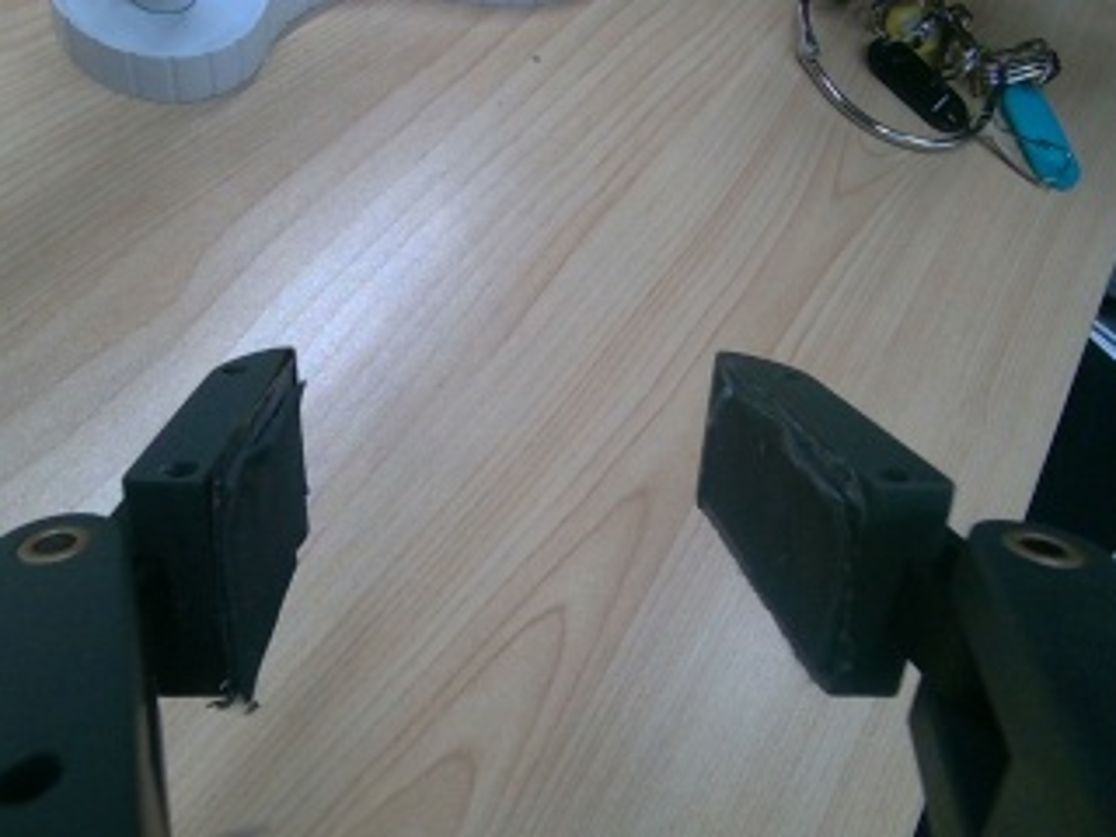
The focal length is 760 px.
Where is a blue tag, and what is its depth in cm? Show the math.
Location: (1044, 144)
Opposite edges: (1016, 84), (1065, 191)
Apparent size = √((1065 - 1016)² + (191 - 84)²) = 118 px
Physical size ≈ 4.7 cm
Distance = focal length × physical size / apparent size = 760 × 4.7 / 118 = 30.3 cm
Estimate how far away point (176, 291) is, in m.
0.189
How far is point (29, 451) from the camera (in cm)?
16.6
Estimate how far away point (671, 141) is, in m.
0.250
